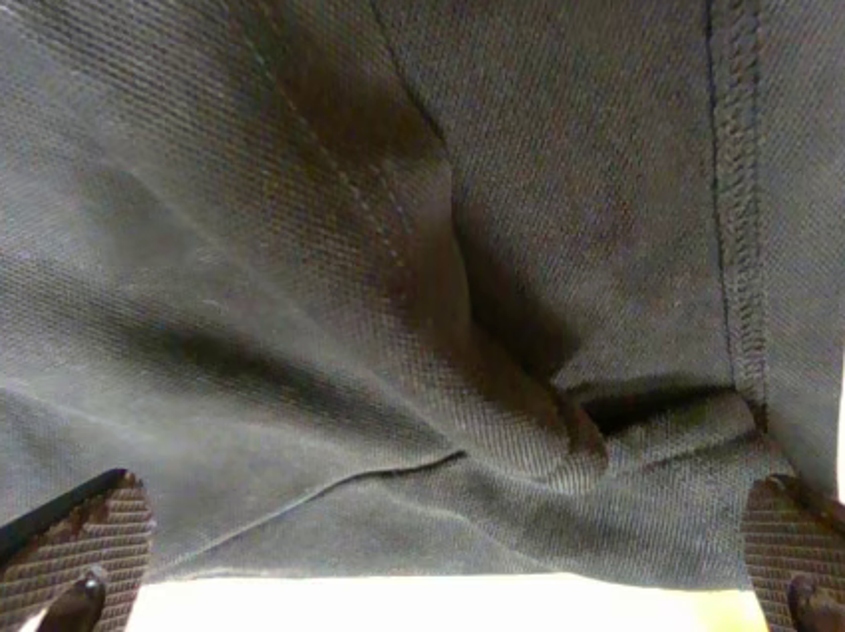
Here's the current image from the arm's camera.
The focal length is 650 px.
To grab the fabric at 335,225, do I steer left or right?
Going by the photo, left.

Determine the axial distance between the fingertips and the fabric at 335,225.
1.0 centimetres from the fingertips.

